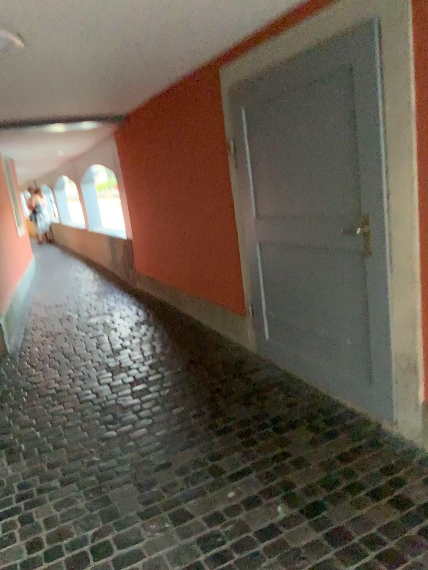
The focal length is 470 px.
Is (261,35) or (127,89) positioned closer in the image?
(261,35)

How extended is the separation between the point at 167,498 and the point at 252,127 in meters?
2.17

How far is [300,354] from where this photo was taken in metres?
2.97

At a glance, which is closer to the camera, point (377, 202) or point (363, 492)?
point (363, 492)

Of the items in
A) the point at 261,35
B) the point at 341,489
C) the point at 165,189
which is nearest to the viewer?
the point at 341,489

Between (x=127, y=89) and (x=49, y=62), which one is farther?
(x=127, y=89)

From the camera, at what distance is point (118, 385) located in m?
3.30

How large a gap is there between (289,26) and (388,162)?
1.00 m

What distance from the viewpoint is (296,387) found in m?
2.98

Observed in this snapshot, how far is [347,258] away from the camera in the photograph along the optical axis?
242 cm

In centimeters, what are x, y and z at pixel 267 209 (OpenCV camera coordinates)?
(35, -44, 300)

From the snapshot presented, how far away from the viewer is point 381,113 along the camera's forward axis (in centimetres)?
201

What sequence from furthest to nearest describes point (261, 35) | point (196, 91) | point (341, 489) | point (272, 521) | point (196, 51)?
point (196, 91) > point (196, 51) > point (261, 35) > point (341, 489) > point (272, 521)

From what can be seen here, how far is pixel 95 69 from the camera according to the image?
9.81 ft

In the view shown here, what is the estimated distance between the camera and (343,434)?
2418 millimetres

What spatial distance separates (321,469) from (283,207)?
1.48 metres

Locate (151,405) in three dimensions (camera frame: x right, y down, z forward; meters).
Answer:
(-0.39, 0.80, 2.97)

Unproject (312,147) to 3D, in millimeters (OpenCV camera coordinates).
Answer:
(523, -697, 2492)

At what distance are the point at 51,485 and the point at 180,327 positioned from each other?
7.27 ft

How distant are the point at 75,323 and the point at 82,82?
7.90 feet

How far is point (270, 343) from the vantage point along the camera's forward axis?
3.28 metres

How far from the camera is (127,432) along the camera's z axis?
2672 millimetres

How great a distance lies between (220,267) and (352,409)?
1627 mm
